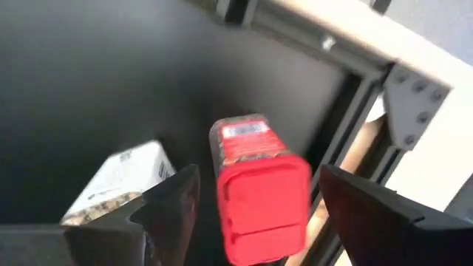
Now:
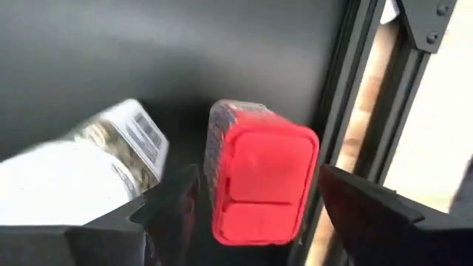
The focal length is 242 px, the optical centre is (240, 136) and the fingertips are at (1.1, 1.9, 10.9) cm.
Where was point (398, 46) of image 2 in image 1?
[380, 136]
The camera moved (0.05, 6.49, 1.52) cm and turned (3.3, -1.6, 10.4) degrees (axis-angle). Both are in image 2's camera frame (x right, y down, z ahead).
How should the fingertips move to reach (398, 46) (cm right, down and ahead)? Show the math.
Match in image 1: (380, 136)
Lens distortion: small
Corrected for the turn = (380, 136) rotated by (-3.3, 1.6, -10.4) degrees = (388, 124)
Disparity in y = 124 - 46 = 78 px
Pixels from centre = 124 - 136 = -12 px
Depth = (focal length * move down - pixels from centre * move ahead) / disparity = (242 * 6.49 - (-12) * 1.52) / 78 = (1570.58 - (-18.24)) / 78 = 1588.82 / 78 = 20.4 cm
Right of the camera: about 13.5 cm
Down from the camera: about -7.7 cm
From the fingertips = (right, down, depth) - fingertips = (13.5, -7.7, 20.4) - (1.1, 1.9, 10.9) = (12.4, -9.6, 9.5) cm
Would closing now pinch that exact spot? no
